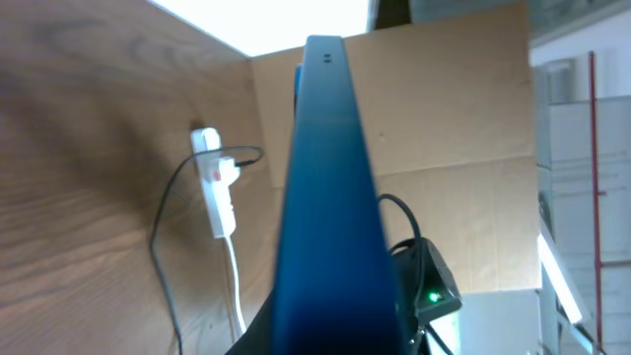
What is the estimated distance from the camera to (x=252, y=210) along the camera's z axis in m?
0.821

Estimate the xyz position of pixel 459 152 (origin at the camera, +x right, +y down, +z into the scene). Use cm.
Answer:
(40.4, -7.2, 91.2)

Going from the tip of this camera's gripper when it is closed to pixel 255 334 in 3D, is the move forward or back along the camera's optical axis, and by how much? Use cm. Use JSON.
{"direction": "back", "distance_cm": 3.4}

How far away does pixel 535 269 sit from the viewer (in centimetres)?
94.6

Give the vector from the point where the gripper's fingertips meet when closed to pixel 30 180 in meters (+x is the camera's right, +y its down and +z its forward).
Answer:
(-0.259, -0.031, 0.191)

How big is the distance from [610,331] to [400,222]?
356.9cm

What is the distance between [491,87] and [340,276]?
97.5 centimetres

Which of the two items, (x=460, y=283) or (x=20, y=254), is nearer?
(x=20, y=254)

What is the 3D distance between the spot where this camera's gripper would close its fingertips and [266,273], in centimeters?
80.7

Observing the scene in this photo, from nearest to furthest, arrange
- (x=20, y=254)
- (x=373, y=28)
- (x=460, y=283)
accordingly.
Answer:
(x=20, y=254) → (x=373, y=28) → (x=460, y=283)

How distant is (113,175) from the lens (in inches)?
15.08

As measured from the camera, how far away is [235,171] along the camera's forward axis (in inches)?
23.56

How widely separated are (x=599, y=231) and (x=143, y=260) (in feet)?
12.533

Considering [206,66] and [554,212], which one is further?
[554,212]

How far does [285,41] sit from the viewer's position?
2.865 feet

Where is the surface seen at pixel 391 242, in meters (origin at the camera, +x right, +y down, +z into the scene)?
(0.224, 0.196, 0.975)

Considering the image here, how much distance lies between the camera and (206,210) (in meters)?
0.593

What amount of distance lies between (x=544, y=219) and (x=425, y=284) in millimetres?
3556

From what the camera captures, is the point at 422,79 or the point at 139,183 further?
the point at 422,79

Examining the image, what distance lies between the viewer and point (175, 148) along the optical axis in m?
0.520

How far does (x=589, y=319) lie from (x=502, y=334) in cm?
80.7

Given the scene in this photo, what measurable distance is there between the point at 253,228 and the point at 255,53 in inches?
20.13

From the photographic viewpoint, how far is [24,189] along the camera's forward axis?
0.917 feet

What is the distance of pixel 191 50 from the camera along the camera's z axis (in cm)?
61.8

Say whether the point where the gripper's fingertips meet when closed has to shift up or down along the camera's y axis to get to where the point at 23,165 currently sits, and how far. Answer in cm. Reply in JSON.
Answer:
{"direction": "up", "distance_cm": 4.5}

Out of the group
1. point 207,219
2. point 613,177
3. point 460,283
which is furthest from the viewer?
point 613,177

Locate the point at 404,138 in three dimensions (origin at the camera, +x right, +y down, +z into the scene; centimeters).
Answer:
(25.0, -11.3, 92.6)
